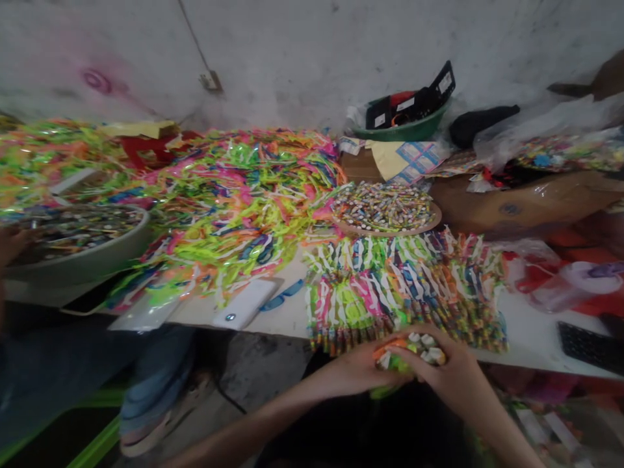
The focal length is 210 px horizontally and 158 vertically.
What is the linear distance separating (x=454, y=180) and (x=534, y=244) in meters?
0.42

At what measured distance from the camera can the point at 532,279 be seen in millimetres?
459

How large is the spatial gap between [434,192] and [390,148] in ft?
0.92

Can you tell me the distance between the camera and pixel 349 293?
469 mm

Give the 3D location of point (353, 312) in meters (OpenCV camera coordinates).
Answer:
(0.091, 0.227, 0.436)

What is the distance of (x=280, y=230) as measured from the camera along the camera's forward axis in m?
0.73

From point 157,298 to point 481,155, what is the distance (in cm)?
100.8

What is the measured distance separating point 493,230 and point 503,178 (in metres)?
0.20

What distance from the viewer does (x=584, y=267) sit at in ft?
1.03

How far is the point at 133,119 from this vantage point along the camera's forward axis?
1092mm

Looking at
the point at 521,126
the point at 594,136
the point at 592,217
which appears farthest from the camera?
the point at 592,217

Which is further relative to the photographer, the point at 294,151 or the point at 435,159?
the point at 294,151

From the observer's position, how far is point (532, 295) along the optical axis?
41.2 centimetres

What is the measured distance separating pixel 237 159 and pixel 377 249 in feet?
2.40

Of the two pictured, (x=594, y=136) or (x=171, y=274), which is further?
(x=171, y=274)

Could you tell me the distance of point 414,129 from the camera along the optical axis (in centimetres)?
60.1

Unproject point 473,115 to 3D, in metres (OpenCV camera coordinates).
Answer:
(0.530, -0.524, 0.577)

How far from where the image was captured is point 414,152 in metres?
0.67

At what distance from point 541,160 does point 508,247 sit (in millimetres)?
370

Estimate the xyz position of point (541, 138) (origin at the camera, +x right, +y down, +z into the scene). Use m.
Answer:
(0.601, -0.338, 0.420)

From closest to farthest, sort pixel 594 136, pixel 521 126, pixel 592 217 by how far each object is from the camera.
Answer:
pixel 594 136 → pixel 521 126 → pixel 592 217

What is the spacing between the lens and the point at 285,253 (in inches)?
27.12

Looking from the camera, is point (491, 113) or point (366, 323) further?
point (491, 113)
